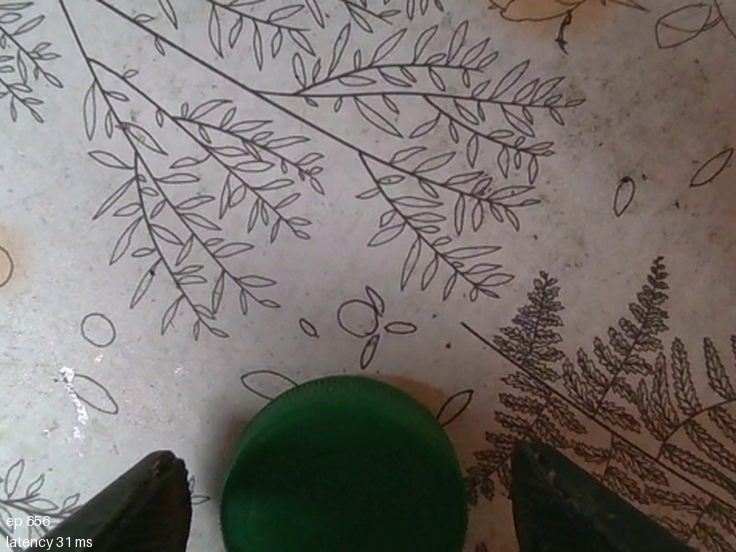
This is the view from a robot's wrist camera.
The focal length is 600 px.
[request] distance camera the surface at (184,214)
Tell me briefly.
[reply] Measured from the camera, the surface at (184,214) is 101mm away.
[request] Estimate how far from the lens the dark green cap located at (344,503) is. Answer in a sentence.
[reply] The distance from the camera to the dark green cap located at (344,503) comes out to 94mm.
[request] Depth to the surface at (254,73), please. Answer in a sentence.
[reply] From where the picture was taken, the surface at (254,73) is about 101mm away.
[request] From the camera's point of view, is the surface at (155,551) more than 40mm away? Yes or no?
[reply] yes
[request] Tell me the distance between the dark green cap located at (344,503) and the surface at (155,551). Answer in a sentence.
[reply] The Euclidean distance from the dark green cap located at (344,503) to the surface at (155,551) measures 29mm.
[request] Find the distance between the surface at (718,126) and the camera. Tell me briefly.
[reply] From the lens, the surface at (718,126) is about 102mm away.
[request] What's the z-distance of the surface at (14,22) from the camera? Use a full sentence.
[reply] The distance from the camera to the surface at (14,22) comes out to 100mm.
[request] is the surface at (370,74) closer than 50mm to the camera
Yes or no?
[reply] no
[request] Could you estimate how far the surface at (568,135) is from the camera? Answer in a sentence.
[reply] Relative to the camera, the surface at (568,135) sits at a depth of 102mm.
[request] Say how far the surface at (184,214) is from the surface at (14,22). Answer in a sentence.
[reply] The straight-line distance between the surface at (184,214) and the surface at (14,22) is 44mm.
